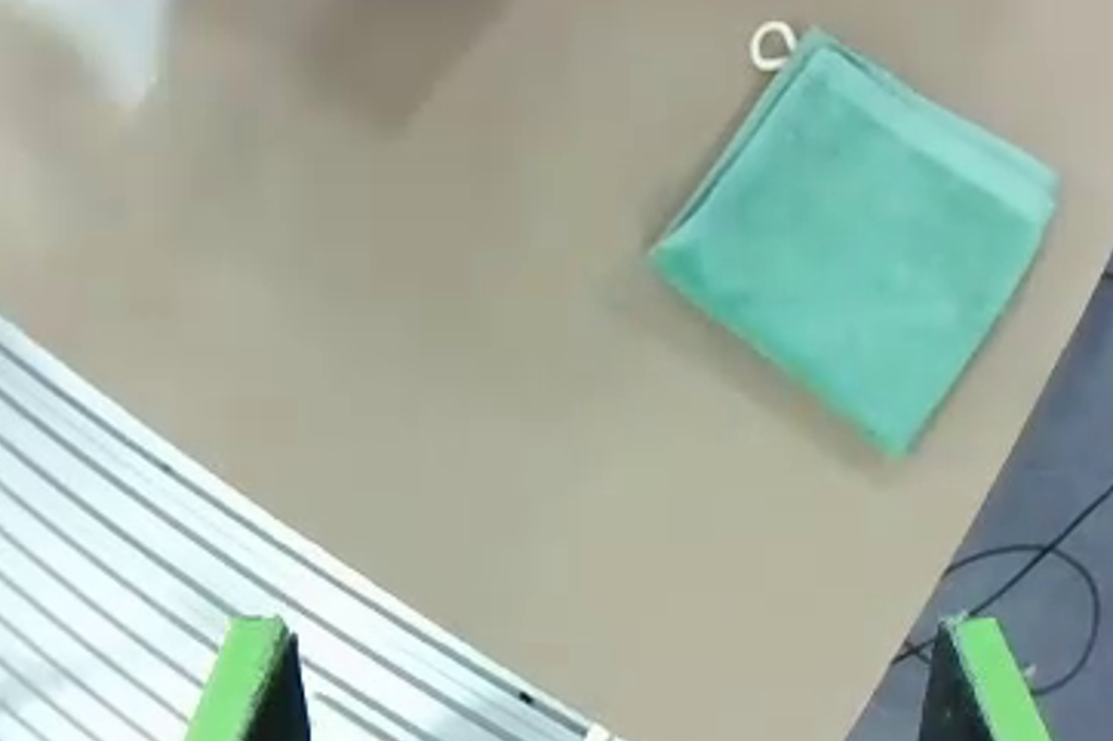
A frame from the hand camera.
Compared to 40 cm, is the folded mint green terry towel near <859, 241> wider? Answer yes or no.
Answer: No.
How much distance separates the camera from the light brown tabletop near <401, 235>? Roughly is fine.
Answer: About 63 cm.
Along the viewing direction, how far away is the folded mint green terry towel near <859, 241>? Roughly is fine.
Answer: About 59 cm.
